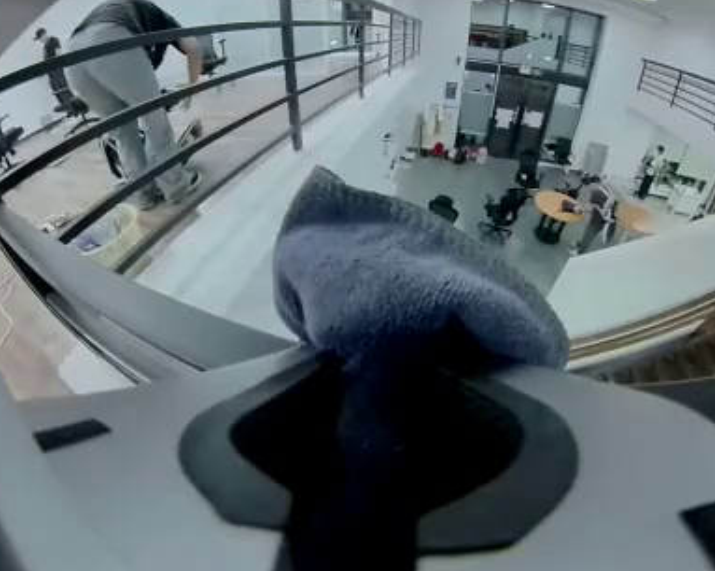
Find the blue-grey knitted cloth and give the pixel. (404, 280)
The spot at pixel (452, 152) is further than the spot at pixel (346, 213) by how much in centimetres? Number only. 655.4
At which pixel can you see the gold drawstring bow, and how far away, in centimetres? Not in the image.
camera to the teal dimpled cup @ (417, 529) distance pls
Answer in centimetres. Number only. Not found.
